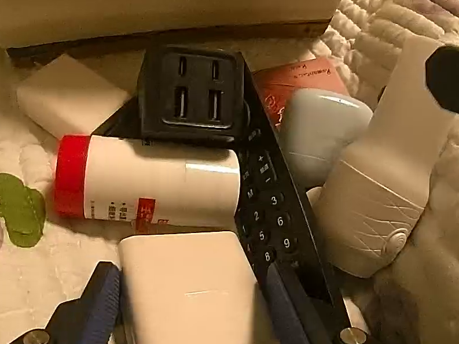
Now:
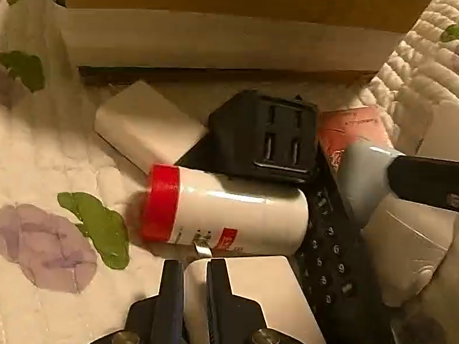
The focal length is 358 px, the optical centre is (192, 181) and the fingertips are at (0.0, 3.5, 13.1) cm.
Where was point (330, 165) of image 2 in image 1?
[271, 121]
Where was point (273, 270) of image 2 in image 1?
[216, 249]
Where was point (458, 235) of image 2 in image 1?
[435, 190]
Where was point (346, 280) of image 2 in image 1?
[294, 256]
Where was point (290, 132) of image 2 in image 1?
[206, 84]
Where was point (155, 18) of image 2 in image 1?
out of view
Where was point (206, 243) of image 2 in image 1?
[124, 217]
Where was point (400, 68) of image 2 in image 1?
[356, 15]
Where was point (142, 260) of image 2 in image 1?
[58, 237]
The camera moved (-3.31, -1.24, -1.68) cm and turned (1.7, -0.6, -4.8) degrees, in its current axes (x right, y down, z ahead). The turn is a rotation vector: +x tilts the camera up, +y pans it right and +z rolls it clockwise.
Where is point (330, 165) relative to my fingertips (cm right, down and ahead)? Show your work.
Same point in image 1: (271, 121)
Lens distortion: too large to triangulate
Depth by eye ≈ 16.3 cm
Right of the camera ≈ 6.7 cm
Down from the camera ≈ -0.8 cm
From the fingertips = (right, down, depth) − fingertips = (6.7, -0.8, 16.3) − (0.0, 3.5, 13.1) = (6.7, -4.3, 3.2) cm
Between the fingers? no
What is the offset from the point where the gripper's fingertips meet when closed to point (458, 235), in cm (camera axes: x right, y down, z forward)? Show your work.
Same point in image 1: (435, 190)
Lens distortion: too large to triangulate
Depth by eye ≈ 13.4 cm
Right of the camera ≈ 12.7 cm
Down from the camera ≈ 2.6 cm
From the fingertips = (right, down, depth) − fingertips = (12.7, 2.6, 13.4) − (0.0, 3.5, 13.1) = (12.7, -0.9, 0.3) cm
Between the fingers? no
